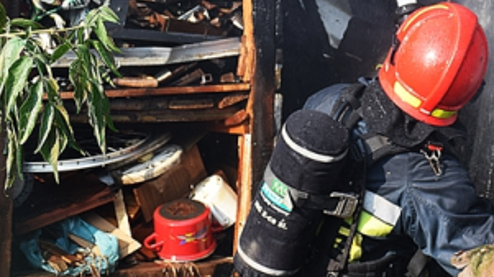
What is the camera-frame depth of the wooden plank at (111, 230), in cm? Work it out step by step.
Edges: (90, 211), (130, 254)
Physical size across the view ≈ 34.1 cm
Apparent size = √((130 − 90)² + (254 − 211)²) = 59 px
Focal length ≈ 980 px
Distance from the camera = focal length × physical size / apparent size = 980 × 34.1 / 59 = 566.4 cm
